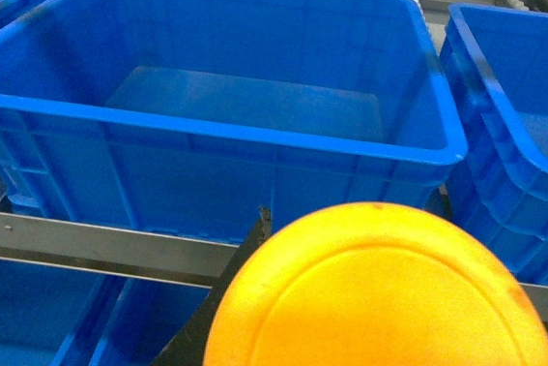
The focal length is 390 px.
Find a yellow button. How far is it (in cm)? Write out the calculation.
Pixel: (383, 289)
Opposite edges: (230, 284), (519, 284)
Size in pixels = 519 - 230 = 289 px
Real size ~ 6.2 cm
Distance from the camera = focal length * real size / size in pixels = 390 * 6.2 / 289 = 8.4 cm
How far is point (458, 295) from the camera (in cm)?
8.0
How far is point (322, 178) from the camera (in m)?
0.31
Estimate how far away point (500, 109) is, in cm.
34.3
